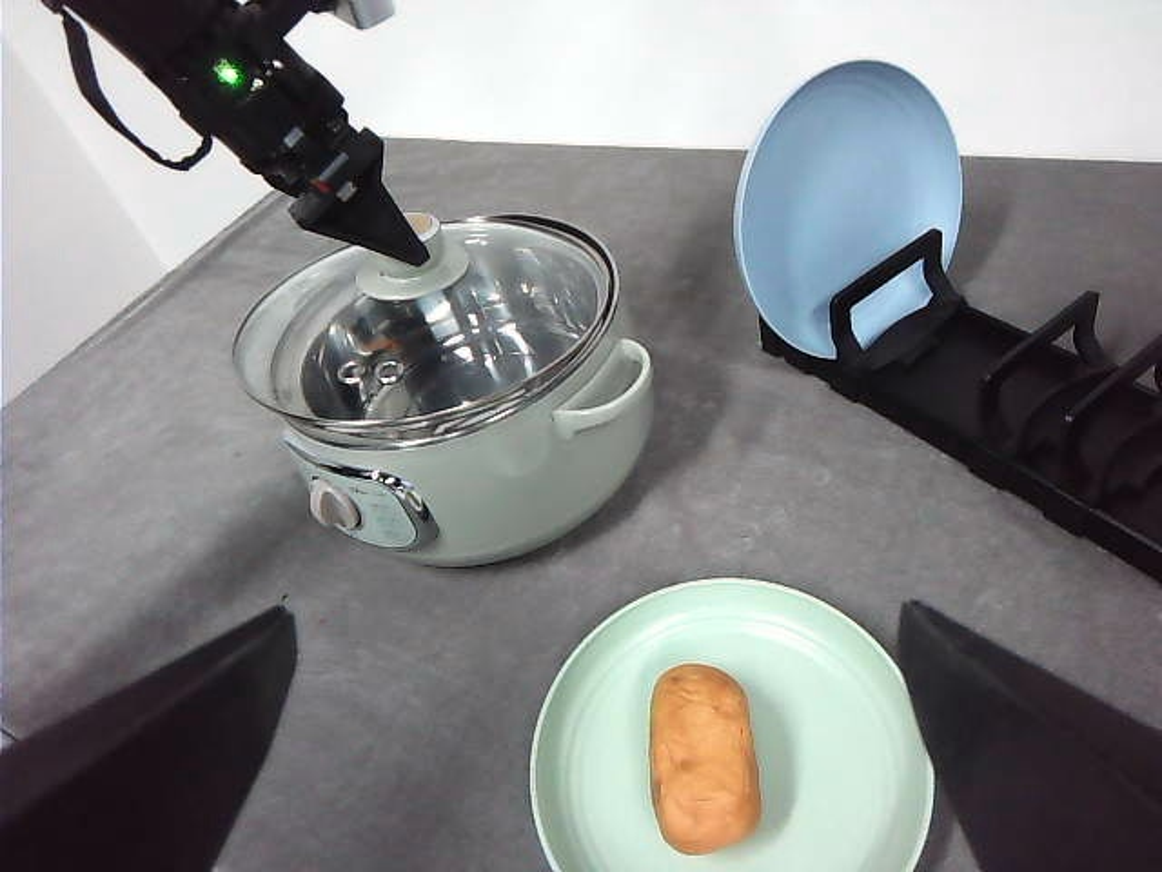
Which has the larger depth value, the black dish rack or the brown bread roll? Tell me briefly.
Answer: Looks like the black dish rack.
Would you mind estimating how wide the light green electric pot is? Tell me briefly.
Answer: 0.221 metres, roughly.
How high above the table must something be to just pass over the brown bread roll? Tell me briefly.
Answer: Its top is 0.056 metres up.
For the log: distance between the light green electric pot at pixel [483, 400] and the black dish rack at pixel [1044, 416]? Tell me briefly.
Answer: Best guess: 0.349 metres.
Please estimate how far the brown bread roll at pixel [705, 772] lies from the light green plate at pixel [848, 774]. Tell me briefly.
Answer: About 0.082 metres apart.
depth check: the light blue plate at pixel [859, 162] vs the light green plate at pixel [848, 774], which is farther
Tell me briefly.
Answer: I'd go with the light blue plate.
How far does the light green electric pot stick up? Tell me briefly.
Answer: Its top is 0.173 metres up.
